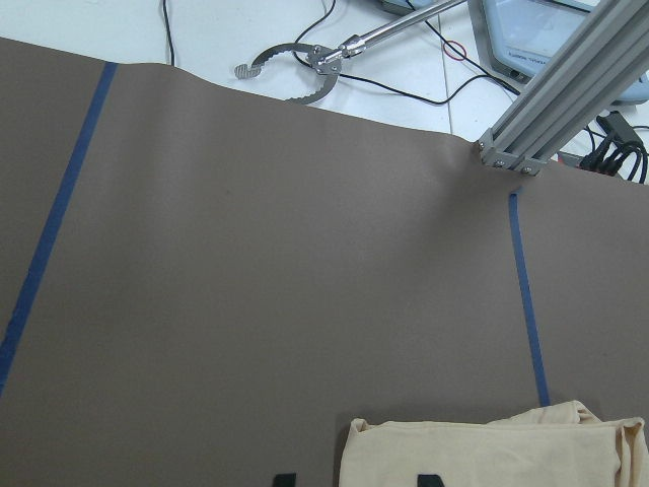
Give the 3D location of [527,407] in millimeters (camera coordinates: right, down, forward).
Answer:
(162, 129, 378)

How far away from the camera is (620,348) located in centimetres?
43.0

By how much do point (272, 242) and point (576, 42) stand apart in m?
0.289

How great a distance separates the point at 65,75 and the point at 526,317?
45.5cm

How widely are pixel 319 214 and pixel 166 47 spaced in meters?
0.347

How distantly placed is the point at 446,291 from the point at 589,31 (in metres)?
0.231

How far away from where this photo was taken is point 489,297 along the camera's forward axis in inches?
16.45

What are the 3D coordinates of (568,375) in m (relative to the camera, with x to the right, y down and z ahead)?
(0.207, 0.111, 0.402)

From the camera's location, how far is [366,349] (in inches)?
14.37

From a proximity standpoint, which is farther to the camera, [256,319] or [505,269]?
[505,269]

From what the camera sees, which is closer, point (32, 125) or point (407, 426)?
point (407, 426)

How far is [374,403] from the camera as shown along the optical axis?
0.347m

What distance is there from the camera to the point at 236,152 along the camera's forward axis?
1.367 feet

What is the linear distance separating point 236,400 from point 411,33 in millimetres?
631

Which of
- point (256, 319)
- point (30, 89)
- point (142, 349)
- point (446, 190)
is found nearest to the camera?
point (142, 349)

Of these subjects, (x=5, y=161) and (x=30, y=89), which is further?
(x=30, y=89)

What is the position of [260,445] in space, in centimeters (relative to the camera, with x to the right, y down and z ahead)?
(-4.3, 13.3, 31.4)

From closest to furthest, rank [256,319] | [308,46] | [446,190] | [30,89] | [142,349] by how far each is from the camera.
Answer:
[142,349]
[256,319]
[30,89]
[446,190]
[308,46]

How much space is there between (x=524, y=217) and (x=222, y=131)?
30.6 centimetres

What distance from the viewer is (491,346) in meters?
0.395

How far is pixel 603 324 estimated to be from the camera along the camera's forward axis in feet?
1.439

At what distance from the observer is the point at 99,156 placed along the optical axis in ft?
1.243

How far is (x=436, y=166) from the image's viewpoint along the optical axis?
0.473 m
